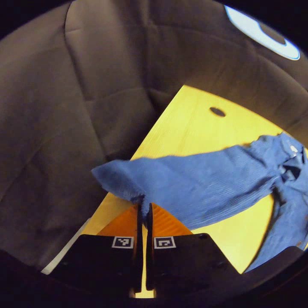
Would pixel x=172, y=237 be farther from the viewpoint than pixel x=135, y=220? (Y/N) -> N
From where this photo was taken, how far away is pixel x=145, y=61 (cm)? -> 34.1 cm
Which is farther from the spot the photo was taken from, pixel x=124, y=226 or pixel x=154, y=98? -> pixel x=154, y=98
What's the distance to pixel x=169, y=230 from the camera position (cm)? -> 8.5 cm
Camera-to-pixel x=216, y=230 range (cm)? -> 16.2 cm
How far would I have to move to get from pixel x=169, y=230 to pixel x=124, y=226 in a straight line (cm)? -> 3.5 cm
